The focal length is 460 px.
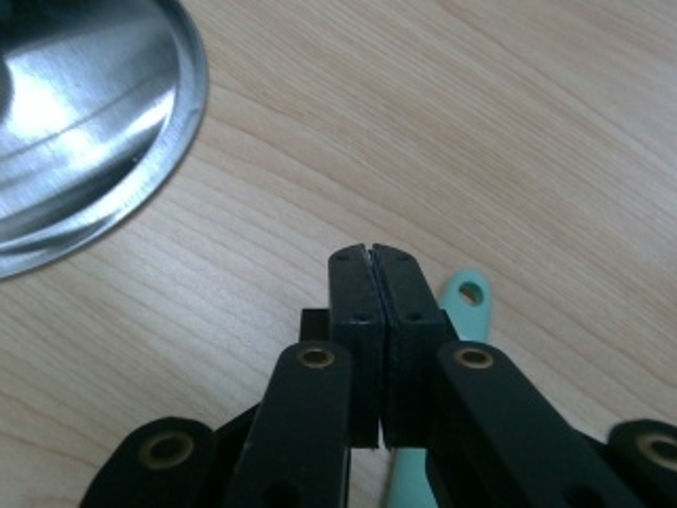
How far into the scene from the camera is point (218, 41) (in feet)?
0.561

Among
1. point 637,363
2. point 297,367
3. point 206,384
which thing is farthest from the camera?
point 637,363

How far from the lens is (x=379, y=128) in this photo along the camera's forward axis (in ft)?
0.543

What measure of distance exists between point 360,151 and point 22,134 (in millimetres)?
108

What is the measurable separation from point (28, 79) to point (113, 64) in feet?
0.087

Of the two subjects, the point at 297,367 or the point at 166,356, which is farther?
the point at 166,356

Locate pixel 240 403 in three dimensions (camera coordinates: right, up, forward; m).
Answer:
(-0.026, -0.040, 0.123)

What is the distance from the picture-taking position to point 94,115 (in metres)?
0.148

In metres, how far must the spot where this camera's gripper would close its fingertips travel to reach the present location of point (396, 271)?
0.023

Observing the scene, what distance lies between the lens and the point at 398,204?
155 millimetres

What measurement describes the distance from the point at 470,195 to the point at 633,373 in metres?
0.075

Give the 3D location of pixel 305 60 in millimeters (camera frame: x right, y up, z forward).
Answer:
(-12, 73, 173)

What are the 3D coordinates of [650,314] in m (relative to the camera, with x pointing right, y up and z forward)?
(0.103, -0.020, 0.152)

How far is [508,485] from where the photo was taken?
0.049 metres

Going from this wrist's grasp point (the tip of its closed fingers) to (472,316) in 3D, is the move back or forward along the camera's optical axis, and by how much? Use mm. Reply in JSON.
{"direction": "forward", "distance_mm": 21}

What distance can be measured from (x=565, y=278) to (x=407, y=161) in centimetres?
6.6

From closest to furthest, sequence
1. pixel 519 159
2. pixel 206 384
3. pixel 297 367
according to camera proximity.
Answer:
pixel 297 367 < pixel 206 384 < pixel 519 159

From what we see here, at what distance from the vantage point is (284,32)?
0.177 m

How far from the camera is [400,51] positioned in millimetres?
181

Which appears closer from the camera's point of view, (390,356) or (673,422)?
(390,356)

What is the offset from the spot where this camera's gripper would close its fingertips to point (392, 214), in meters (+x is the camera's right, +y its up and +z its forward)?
(0.011, 0.019, 0.040)

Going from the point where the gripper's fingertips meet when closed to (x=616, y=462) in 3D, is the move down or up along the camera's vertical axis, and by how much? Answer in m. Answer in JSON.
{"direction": "down", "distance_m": 0.018}

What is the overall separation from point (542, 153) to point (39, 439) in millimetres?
182

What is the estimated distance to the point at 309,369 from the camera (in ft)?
0.220

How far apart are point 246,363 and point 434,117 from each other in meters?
0.111

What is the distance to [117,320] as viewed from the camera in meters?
0.126
